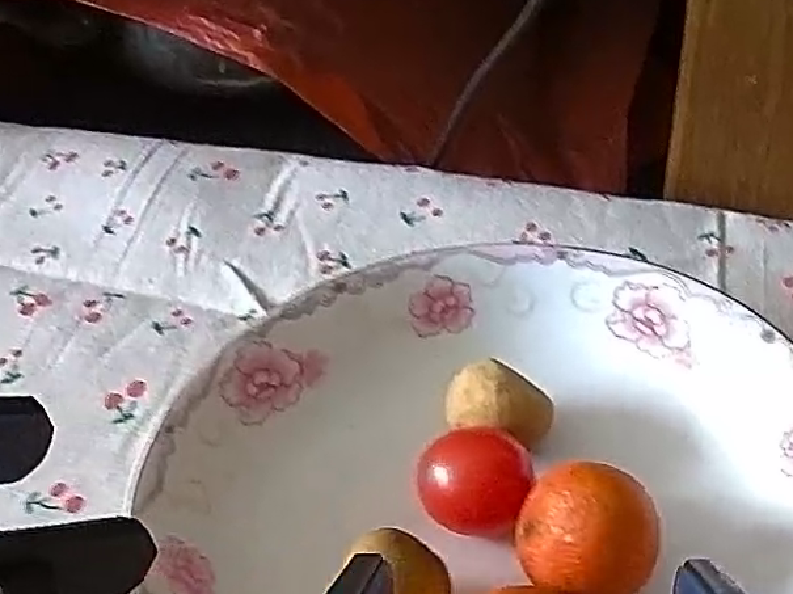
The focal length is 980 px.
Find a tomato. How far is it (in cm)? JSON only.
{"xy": [469, 475], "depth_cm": 23.5}
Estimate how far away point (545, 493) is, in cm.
22.3
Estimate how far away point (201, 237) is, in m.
0.34
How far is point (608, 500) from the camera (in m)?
0.22
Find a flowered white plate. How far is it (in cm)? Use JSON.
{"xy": [287, 451], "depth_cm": 26.1}
